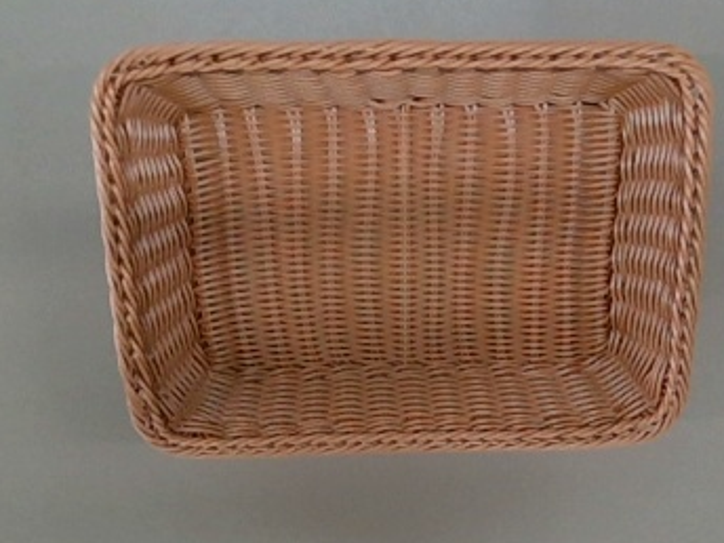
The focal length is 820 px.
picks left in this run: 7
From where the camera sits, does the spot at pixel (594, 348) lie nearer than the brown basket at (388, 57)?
nope
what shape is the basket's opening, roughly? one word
Rectangular
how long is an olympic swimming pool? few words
50 metres
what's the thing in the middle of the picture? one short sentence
It's an empty woven wicker-style basket.
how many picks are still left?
7 picks
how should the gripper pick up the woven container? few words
Pinch the braided rim from above
